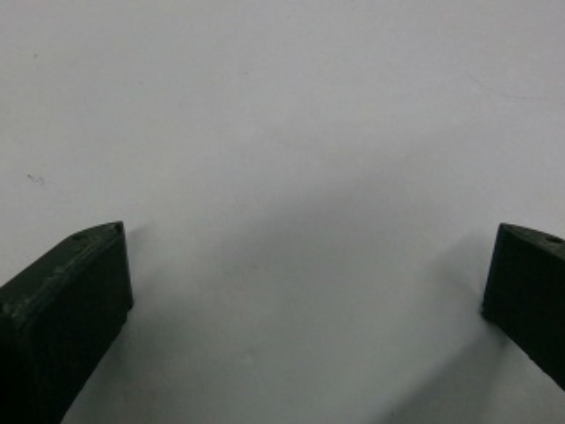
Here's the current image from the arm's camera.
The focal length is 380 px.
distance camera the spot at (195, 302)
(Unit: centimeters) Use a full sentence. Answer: The camera is separated from the spot at (195, 302) by 10.1 cm.
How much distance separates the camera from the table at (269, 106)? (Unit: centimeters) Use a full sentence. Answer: Measured from the camera, the table at (269, 106) is 13.0 cm away.
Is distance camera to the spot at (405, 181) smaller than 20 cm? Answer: yes
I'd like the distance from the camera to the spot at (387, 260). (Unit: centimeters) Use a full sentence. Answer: The distance between the lens and the spot at (387, 260) is 10.7 cm.
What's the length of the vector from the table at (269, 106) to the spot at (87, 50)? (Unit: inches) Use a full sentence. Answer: The 3D distance between the table at (269, 106) and the spot at (87, 50) comes to 2.9 in.
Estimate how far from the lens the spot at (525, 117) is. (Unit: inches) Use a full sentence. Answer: The depth of the spot at (525, 117) is 5.1 in.
